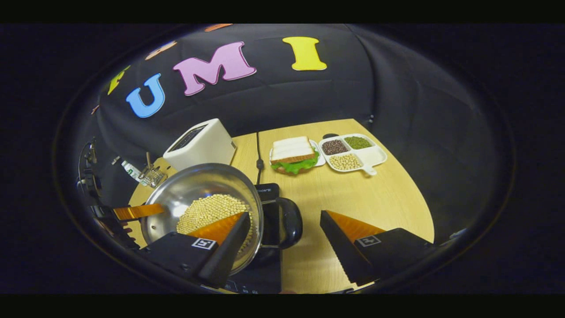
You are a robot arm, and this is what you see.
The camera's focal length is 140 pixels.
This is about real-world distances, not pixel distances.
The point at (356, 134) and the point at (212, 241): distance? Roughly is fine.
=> 400 mm
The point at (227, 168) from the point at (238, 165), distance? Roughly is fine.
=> 167 mm
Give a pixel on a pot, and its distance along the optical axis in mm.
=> (194, 186), 214 mm
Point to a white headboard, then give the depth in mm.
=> not in frame
